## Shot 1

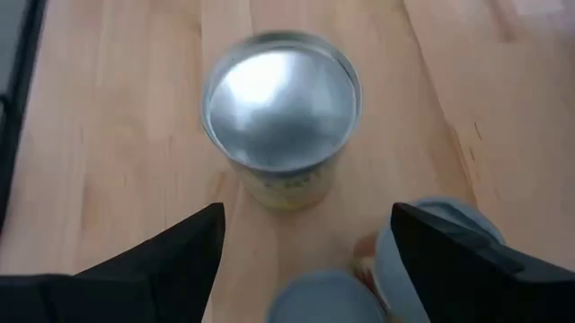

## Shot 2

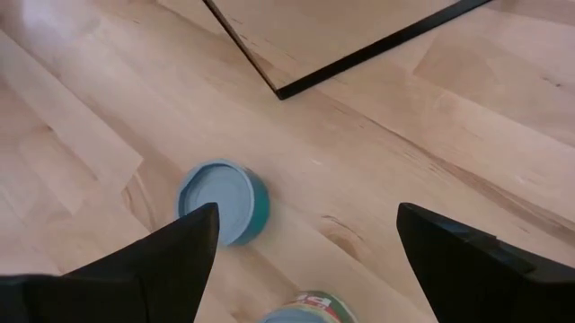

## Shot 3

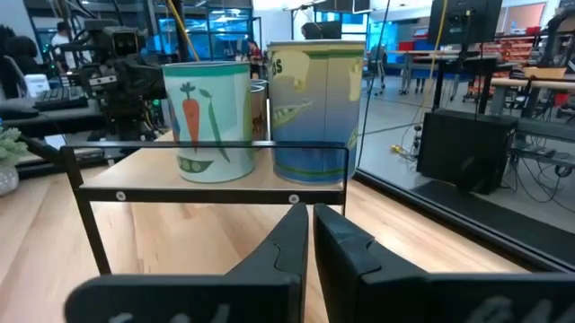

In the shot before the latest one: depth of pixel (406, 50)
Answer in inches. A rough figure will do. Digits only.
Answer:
9
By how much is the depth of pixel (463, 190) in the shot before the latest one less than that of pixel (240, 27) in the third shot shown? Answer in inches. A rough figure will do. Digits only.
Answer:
160
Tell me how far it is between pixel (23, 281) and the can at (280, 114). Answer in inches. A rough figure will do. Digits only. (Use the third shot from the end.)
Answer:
4
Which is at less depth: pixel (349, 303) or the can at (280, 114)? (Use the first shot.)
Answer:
can at (280, 114)
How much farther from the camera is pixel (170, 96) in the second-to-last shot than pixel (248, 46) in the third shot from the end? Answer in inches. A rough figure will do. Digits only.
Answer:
6
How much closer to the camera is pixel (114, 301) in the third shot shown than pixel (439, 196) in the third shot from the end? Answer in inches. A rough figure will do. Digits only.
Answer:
7
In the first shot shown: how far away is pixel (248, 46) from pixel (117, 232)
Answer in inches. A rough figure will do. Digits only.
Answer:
6
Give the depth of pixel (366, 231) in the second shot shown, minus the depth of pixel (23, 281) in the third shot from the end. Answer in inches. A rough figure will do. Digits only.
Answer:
7
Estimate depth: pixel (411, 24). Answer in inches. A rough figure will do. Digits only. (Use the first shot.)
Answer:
10
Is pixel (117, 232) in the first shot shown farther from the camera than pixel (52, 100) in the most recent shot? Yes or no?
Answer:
no
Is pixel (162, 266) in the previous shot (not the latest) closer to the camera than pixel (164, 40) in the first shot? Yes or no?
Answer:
yes
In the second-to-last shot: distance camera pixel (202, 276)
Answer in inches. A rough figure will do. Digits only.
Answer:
4
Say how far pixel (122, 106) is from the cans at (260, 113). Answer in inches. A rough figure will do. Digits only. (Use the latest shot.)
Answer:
21
